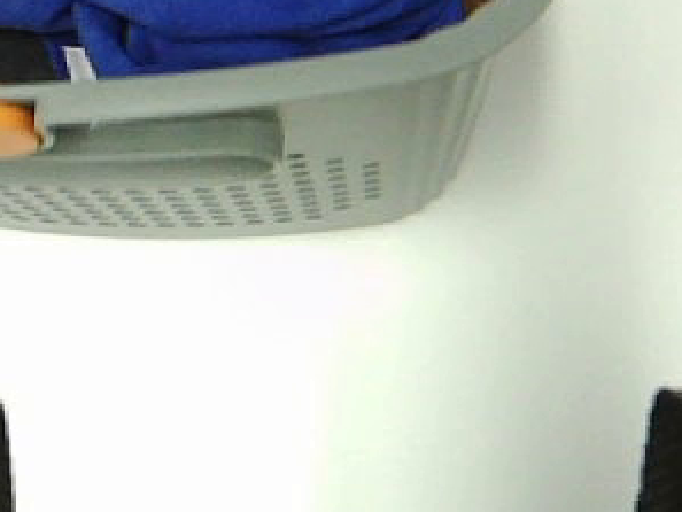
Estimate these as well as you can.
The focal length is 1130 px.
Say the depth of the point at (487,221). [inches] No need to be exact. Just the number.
17

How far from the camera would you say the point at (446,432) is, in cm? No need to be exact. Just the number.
41

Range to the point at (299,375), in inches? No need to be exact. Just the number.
16

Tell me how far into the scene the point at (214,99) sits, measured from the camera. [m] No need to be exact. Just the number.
0.24

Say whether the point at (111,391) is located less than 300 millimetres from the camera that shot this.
no

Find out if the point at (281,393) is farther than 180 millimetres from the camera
yes

